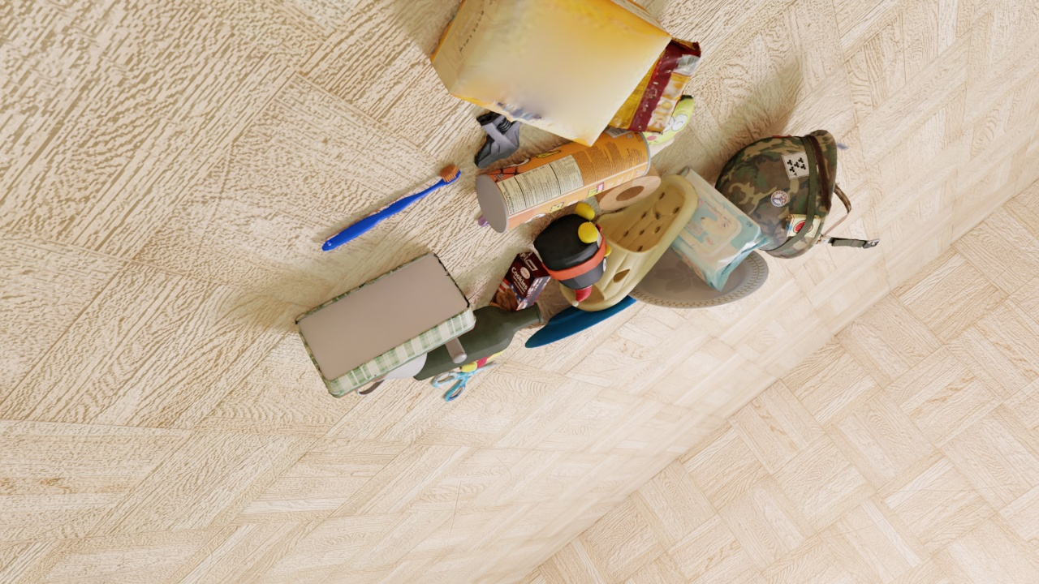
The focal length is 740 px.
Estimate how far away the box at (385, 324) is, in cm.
94.0
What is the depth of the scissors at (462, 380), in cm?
131.6
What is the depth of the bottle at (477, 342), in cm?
109.2
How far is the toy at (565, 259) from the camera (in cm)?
107.3
